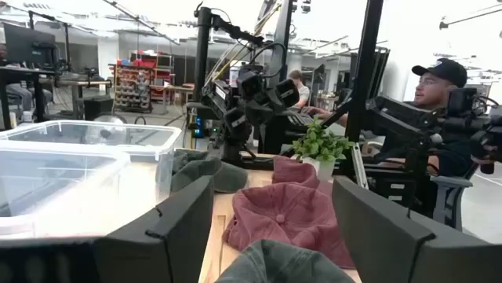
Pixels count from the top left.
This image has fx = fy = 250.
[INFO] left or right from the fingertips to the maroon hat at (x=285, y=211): right
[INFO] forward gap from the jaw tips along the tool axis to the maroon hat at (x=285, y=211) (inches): 12.4
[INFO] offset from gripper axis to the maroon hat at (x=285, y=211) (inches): right 1.9, then down 9.1
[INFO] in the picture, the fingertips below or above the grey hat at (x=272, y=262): above
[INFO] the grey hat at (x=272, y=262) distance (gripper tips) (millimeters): 220
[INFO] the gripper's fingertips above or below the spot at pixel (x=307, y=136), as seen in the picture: below
